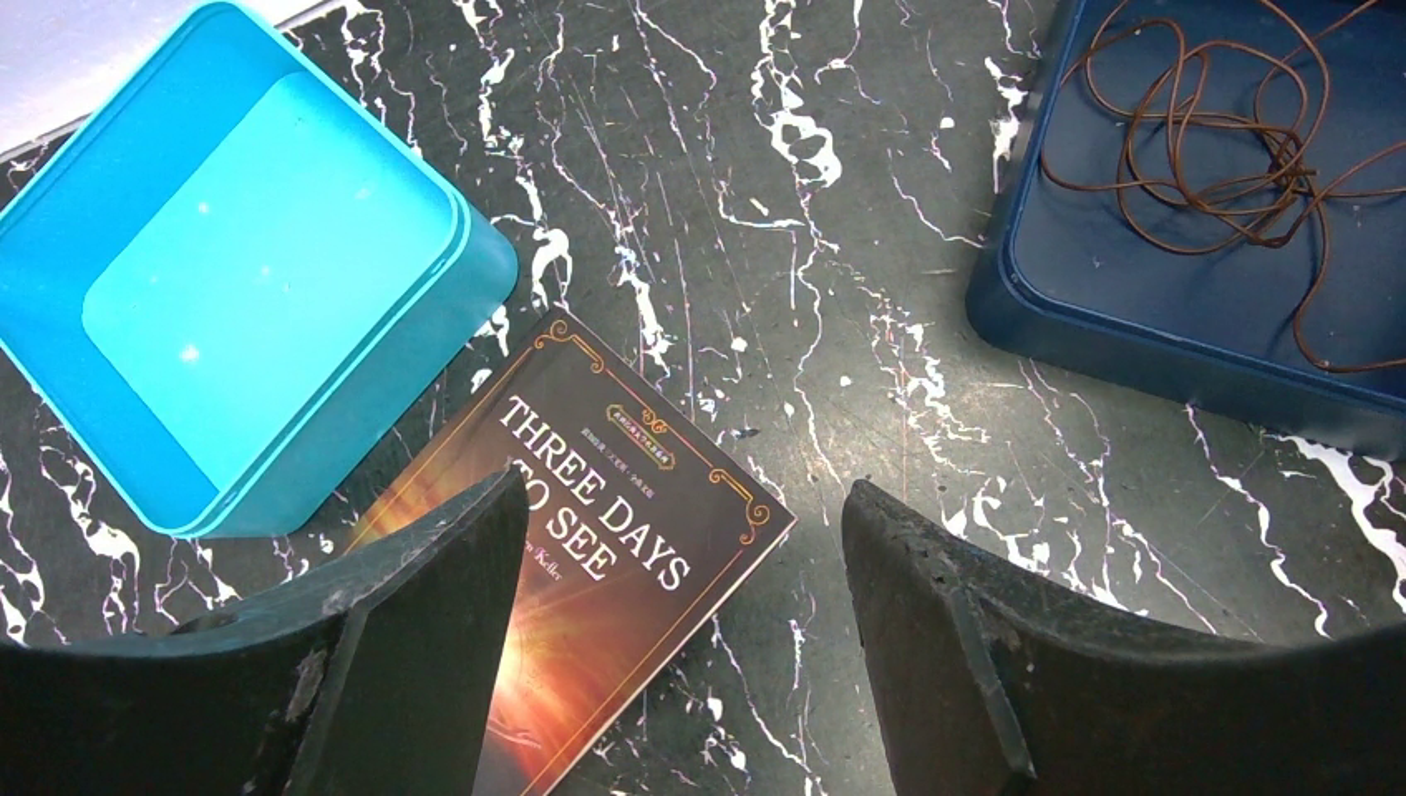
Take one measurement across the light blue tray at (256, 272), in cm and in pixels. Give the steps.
Physical span ≈ 19.8 cm
Opposite edges: (81, 443), (381, 124)
Span in pixels = √((381 - 81)² + (443 - 124)²) = 438 px
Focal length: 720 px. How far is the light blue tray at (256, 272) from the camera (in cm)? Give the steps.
Distance = focal length × physical span / span in pixels = 720 × 19.8 / 438 = 32.5 cm
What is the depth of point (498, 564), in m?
0.130
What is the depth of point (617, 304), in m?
0.330
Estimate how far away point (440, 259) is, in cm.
28.8
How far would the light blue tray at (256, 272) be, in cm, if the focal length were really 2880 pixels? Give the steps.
Distance = focal length × physical span / span in pixels = 2880 × 19.8 / 438 = 130.2 cm
